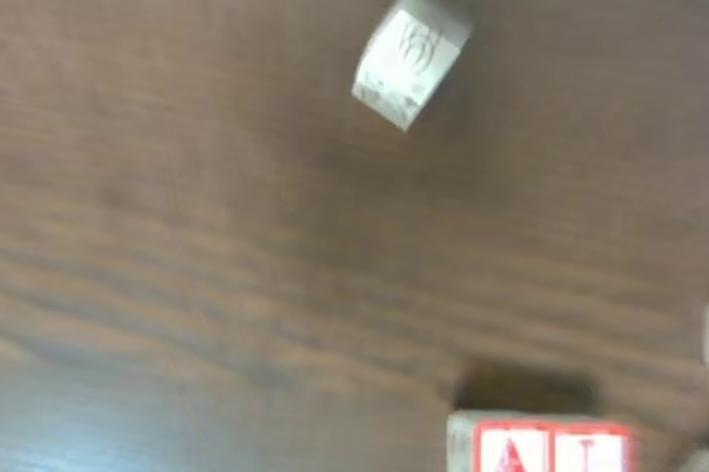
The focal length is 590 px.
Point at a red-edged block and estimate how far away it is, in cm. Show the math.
Position in the image: (592, 447)
Edge pixels: (550, 463), (632, 463)
Apparent size = 632 - 550 = 82 px
Real size ≈ 3.2 cm
Depth = focal length * real size / apparent size = 590 * 3.2 / 82 = 23.0 cm
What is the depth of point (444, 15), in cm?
26.3
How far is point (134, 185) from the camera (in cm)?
24.9
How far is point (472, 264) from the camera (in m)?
0.257
